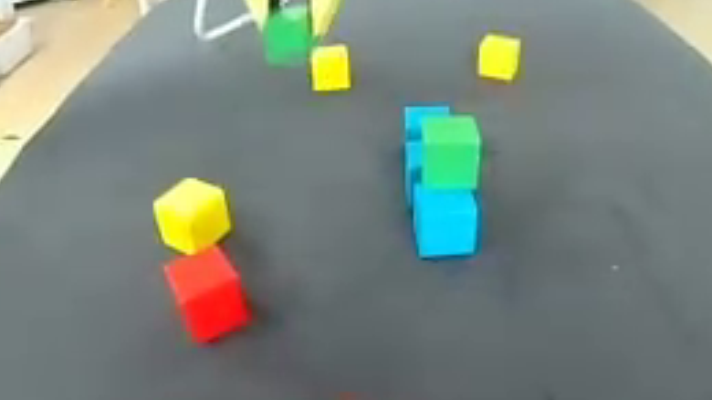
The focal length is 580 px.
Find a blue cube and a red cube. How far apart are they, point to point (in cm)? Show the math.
Blue cube: pixel (445, 212), depth ≈ 30.3 cm
Red cube: pixel (206, 286), depth ≈ 25.4 cm
Difference in the image plane ≈ 11.7 cm
Depth difference = 30.3 - 25.4 = 4.9 cm
Total distance = √(difference in the image plane² + depth difference²) = √(11.7² + 4.9²) = 12.7 cm
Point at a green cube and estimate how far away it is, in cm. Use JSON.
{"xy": [450, 135], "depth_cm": 30.1}
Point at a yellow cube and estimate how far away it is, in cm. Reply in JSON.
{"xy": [195, 209], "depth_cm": 29.9}
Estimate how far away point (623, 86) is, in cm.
50.0
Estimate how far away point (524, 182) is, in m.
0.376
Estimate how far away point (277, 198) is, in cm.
35.7
